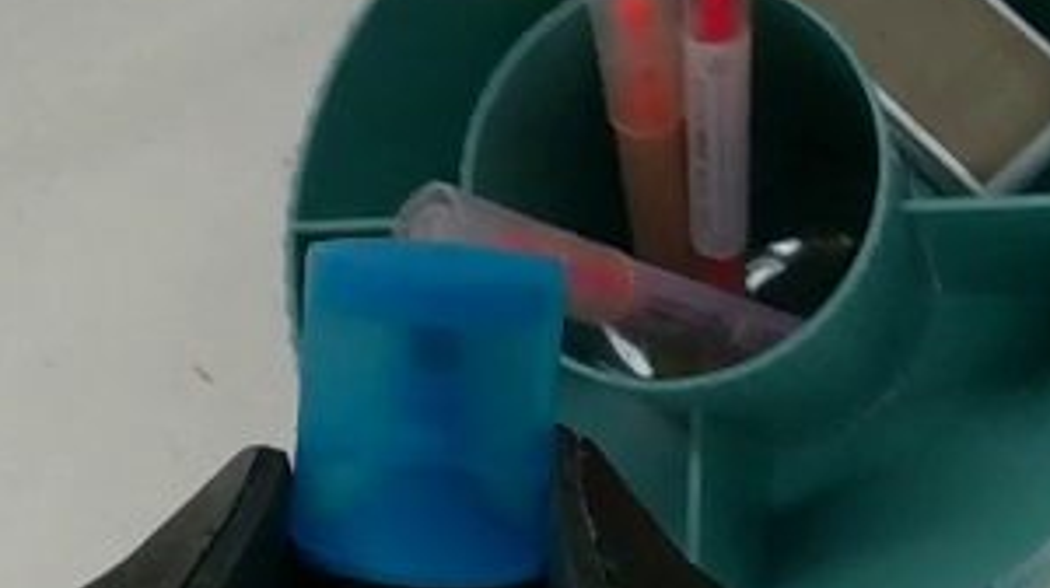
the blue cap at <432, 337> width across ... 2.5 centimetres
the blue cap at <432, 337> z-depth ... 12.8 centimetres
